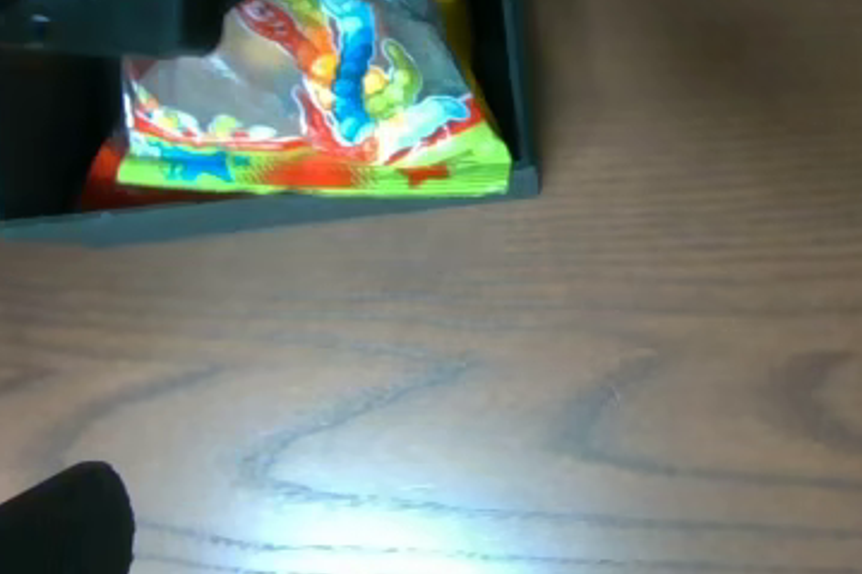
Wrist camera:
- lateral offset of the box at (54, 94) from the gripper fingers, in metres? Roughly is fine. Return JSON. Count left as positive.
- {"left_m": 0.18}
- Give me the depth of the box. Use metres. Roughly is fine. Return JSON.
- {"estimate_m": 0.32}
